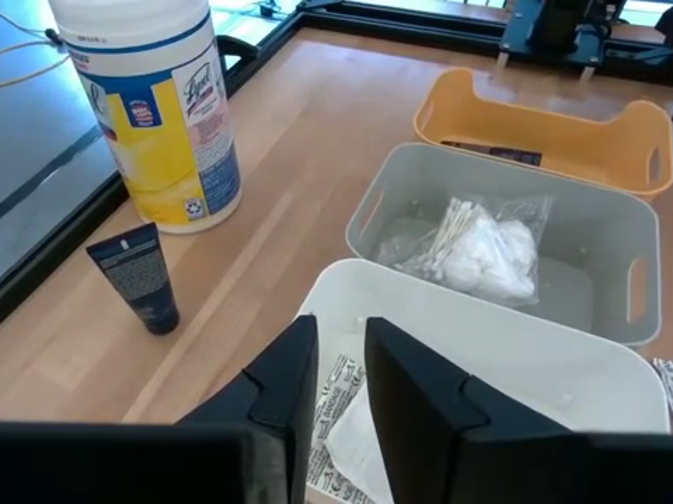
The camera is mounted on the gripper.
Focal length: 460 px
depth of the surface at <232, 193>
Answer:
16.8 inches
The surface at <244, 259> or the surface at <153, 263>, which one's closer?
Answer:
the surface at <153, 263>
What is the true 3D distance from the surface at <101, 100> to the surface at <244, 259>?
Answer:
6.7 inches
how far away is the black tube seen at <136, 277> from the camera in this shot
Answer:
12.0 inches
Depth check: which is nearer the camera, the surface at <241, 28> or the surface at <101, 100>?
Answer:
the surface at <101, 100>
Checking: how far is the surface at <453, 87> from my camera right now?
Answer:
18.9 inches
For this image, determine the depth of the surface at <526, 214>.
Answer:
15.3 inches
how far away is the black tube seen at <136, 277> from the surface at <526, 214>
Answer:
12.2 inches
